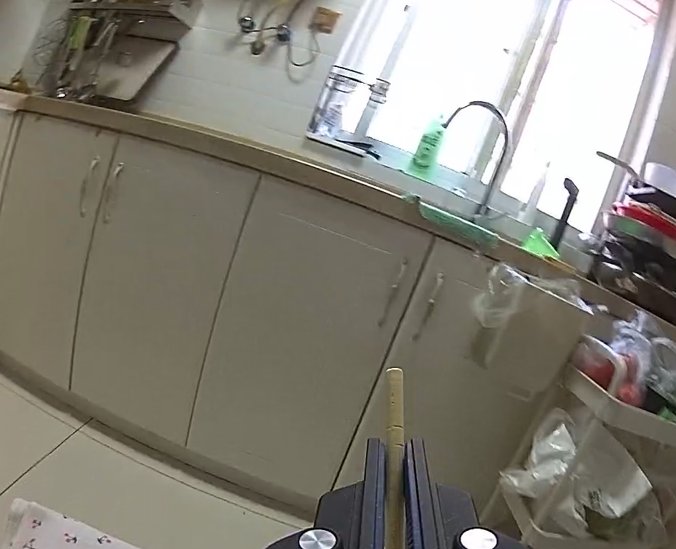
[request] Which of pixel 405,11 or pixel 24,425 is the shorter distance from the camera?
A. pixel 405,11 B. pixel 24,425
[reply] B
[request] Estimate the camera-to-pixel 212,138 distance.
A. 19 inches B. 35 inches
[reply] B
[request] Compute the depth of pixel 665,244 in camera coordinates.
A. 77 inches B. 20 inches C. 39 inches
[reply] C
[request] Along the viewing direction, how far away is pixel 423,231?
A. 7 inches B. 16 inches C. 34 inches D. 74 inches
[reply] C
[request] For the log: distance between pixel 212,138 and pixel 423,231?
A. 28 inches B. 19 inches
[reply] B
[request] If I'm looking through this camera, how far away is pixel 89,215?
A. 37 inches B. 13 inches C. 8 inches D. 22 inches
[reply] A
